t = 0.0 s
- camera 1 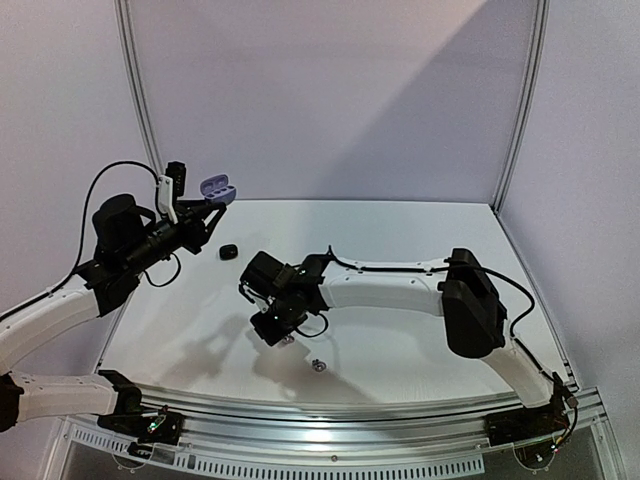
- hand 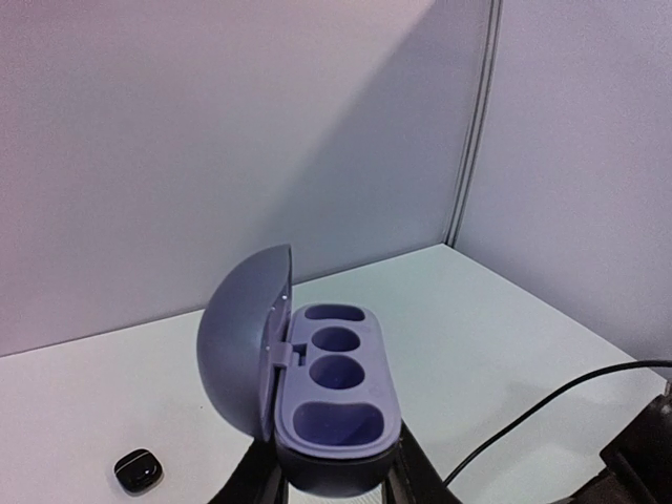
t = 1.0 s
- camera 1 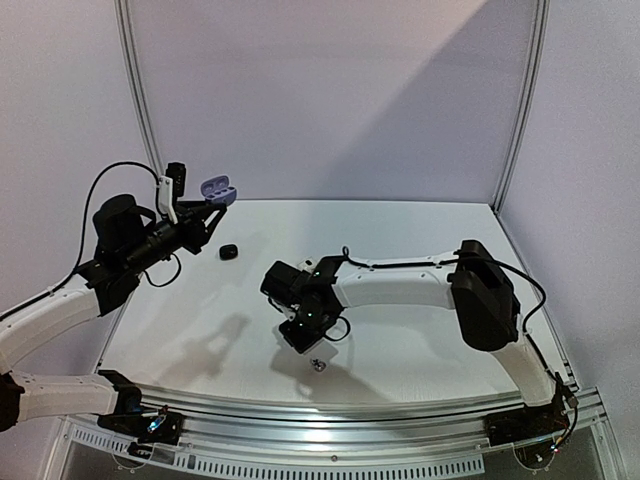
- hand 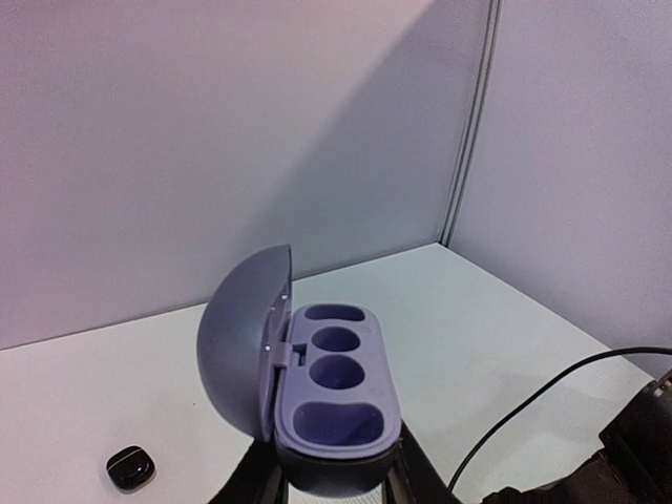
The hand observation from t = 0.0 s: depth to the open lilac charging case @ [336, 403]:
6.9cm.
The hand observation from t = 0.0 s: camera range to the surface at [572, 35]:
59.3cm.
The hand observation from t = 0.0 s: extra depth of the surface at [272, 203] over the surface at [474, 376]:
8.8cm.
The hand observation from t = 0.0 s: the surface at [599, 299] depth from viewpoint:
67.8cm.
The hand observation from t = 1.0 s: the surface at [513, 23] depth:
70.2cm.
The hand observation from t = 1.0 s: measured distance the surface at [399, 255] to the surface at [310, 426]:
83.8cm.
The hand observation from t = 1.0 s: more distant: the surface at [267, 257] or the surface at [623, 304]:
The surface at [623, 304].
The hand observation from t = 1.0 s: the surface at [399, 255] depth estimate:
88.9cm.
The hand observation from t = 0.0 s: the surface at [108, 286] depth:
48.3cm.
